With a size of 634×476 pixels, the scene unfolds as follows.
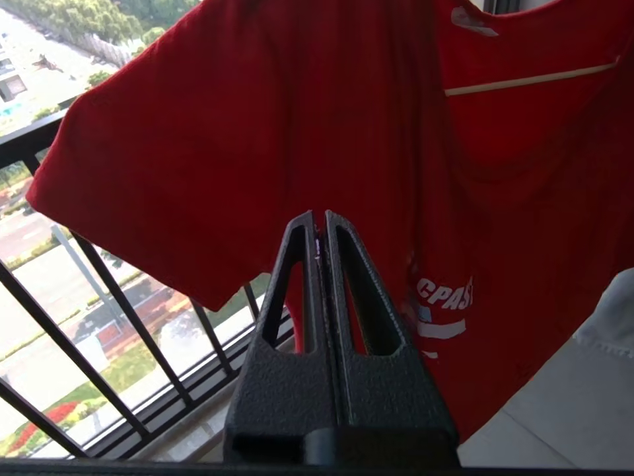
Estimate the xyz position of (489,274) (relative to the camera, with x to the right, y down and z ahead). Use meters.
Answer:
(0.134, 0.029, 0.351)

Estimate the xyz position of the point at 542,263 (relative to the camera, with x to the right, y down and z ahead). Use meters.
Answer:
(0.179, 0.021, 0.360)

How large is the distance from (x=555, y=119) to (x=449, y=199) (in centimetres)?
9.2

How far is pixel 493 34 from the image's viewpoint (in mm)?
285

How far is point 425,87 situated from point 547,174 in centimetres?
12.5

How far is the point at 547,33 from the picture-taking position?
291 millimetres

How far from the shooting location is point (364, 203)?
293 mm

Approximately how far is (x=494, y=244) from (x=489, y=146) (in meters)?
0.076

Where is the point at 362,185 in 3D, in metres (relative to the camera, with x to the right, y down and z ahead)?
(0.029, -0.035, 0.292)

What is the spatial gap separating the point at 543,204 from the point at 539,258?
4.4 cm

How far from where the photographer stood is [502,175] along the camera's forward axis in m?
0.329

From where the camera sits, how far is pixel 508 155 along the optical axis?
32.3 centimetres

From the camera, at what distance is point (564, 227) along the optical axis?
0.354 meters

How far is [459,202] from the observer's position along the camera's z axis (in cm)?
32.6

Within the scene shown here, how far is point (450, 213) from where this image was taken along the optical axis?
1.031 feet

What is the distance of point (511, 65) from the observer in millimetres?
292

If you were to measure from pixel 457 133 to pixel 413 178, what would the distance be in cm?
4.4

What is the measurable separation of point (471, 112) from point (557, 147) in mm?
78
